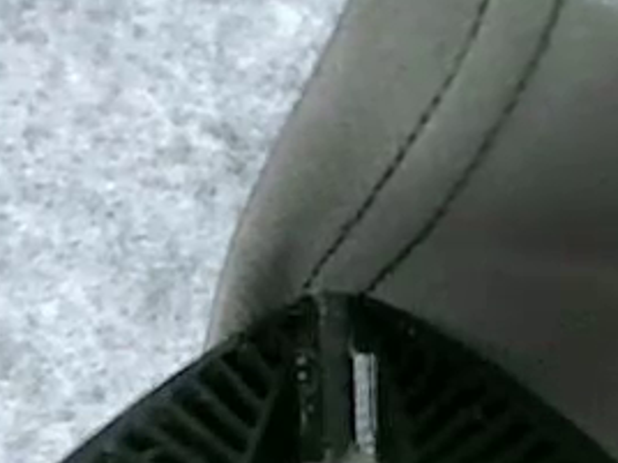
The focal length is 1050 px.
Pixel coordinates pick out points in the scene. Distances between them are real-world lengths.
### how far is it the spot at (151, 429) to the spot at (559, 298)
4.8 cm

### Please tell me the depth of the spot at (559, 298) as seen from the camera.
11.9 cm

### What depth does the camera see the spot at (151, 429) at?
9.9 cm

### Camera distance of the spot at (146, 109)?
11.3 cm

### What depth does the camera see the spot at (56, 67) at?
11.2 cm

